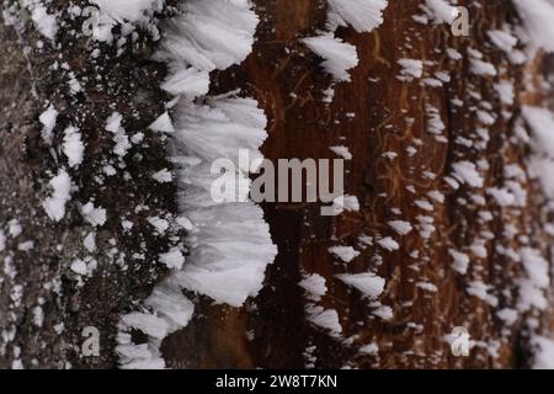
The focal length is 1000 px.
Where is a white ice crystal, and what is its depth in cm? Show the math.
Pixel: (334, 54)
Opposite edges: (309, 37), (351, 68)
Size in the image = sqrt((351 - 309)^2 + (68 - 37)^2) = 52 px
Real size ≈ 3.0 cm
Depth = focal length * real size / size in the image = 1000 * 3.0 / 52 = 57.7 cm
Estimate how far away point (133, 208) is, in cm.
57.2
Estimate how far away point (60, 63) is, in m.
0.570
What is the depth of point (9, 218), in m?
0.595
